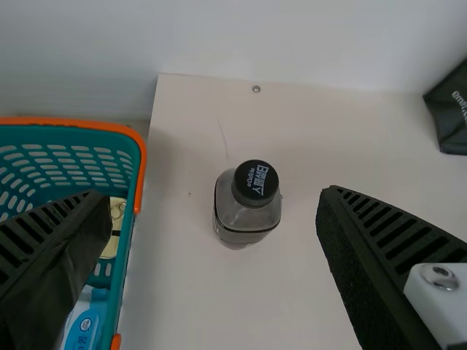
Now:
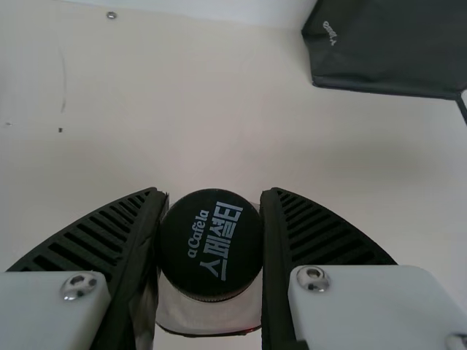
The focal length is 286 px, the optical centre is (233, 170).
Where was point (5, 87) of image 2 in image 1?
[184, 158]
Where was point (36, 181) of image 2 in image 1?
[218, 244]
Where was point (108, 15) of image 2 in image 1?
[253, 89]
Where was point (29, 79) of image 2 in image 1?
[200, 151]
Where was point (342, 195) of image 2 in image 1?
out of view
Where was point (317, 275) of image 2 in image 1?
on the gripper
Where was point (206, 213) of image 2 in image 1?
moved
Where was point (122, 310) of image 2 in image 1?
on the gripper
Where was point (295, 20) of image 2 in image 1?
[419, 86]
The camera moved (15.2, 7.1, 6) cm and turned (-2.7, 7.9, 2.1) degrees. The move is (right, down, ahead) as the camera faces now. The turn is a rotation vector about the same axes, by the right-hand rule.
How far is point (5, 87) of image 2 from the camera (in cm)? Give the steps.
Same point in image 1: (184, 158)
Lens distortion: small
Without the rotation = (184, 158) rotated by (2.7, -7.9, -2.1) degrees = (141, 146)
Parallax in x = 141 - 5 = 136 px
Pixels from centre = 141 - 233 = -92 px
Depth = (focal length × move right - pixels from centre × move ahead) / parallax = (286 × 15.2 - (-92) × 6) / 136 = (4347.2 - (-552)) / 136 = 4899.2 / 136 = 36.0 cm
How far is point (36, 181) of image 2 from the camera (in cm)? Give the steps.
Same point in image 1: (218, 244)
Lens distortion: small
Without the rotation = (218, 244) rotated by (2.7, -7.9, -2.1) degrees = (181, 232)
Parallax in x = 181 - 36 = 145 px
Pixels from centre = 181 - 233 = -52 px
Depth = (focal length × move right - pixels from centre × move ahead) / parallax = (286 × 15.2 - (-52) × 6) / 145 = (4347.2 - (-312)) / 145 = 4659.2 / 145 = 32.1 cm
